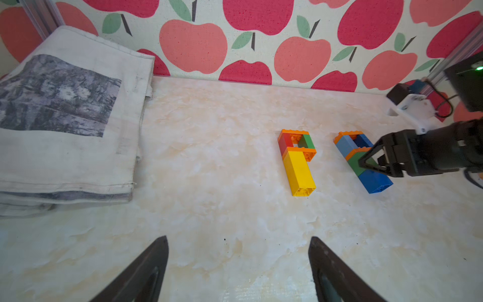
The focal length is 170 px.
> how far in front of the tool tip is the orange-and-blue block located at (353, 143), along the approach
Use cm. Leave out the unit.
28.8
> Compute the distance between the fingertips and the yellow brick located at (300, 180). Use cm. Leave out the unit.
23.5
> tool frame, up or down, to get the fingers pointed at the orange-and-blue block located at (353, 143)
down
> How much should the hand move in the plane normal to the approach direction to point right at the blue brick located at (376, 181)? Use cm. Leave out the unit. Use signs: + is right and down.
(27.0, 11.6)
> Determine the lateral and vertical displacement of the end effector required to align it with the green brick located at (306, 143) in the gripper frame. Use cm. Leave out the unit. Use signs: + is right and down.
(14.8, 6.9)
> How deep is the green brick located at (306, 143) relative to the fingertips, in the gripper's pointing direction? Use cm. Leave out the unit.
27.1
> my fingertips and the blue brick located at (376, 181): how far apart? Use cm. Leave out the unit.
35.7
